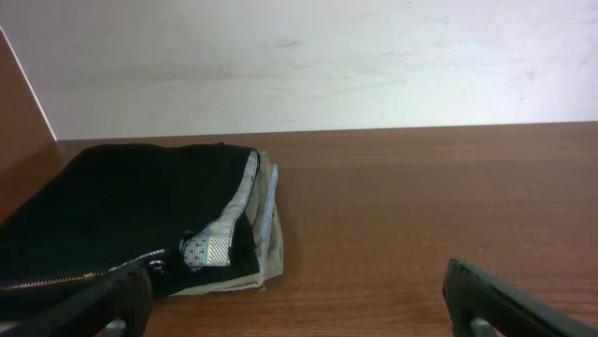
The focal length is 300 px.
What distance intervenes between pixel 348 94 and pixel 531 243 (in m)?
0.385

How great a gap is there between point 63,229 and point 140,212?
75 millimetres

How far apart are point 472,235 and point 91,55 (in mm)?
709

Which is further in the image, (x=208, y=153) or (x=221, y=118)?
(x=221, y=118)

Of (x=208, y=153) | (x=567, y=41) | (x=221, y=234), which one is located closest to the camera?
(x=221, y=234)

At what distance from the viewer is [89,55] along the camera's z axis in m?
0.580

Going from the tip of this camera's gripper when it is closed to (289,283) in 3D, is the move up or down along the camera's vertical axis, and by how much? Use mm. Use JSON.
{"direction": "down", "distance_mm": 80}

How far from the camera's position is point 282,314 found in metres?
0.272

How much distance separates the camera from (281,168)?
0.505 m

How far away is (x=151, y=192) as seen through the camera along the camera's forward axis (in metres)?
0.344

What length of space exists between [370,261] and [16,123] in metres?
0.702

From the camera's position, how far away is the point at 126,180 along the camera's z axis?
37.0cm

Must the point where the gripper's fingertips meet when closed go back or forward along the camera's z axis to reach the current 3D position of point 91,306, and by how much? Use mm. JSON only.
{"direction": "back", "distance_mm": 27}

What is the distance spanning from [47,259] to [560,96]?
2.692 feet

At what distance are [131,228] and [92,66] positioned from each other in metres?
0.472

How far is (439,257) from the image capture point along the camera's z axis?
32.0 centimetres

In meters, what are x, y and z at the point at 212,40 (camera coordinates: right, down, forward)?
(-0.162, -0.237, 0.559)

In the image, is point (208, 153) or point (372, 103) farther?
point (372, 103)

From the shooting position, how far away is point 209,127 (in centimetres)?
64.3

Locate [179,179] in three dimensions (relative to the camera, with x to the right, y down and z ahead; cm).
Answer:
(-14.5, 1.2, 36.5)

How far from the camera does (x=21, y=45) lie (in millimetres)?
575

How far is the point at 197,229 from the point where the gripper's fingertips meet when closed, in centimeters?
19.9

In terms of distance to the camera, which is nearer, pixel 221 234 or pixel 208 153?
pixel 221 234

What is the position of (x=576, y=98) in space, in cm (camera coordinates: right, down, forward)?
(53.5, -13.6, 58.2)

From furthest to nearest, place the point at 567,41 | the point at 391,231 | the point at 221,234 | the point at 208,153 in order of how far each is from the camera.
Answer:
the point at 567,41
the point at 208,153
the point at 391,231
the point at 221,234

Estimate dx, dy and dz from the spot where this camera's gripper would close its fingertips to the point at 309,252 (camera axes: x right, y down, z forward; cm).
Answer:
(1.2, 5.8, 24.2)

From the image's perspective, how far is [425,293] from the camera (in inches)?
11.15
